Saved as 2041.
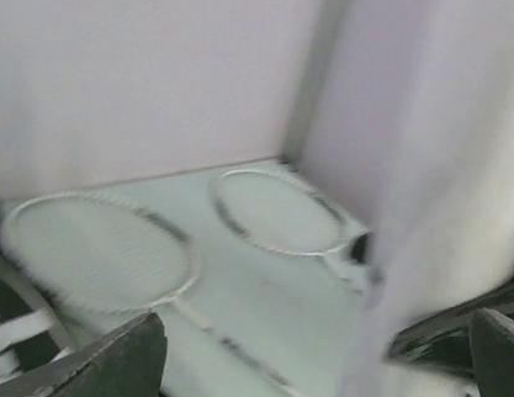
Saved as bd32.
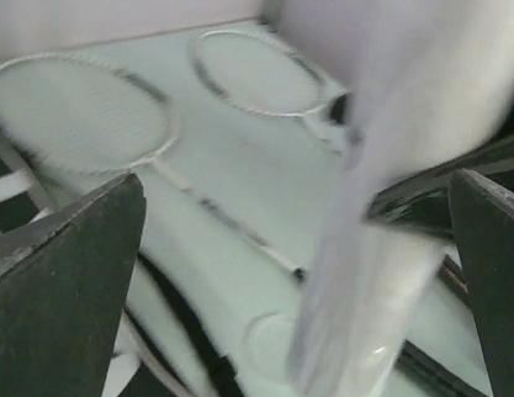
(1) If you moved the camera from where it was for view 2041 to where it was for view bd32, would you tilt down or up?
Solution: Down.
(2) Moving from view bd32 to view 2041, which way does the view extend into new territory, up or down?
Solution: Up.
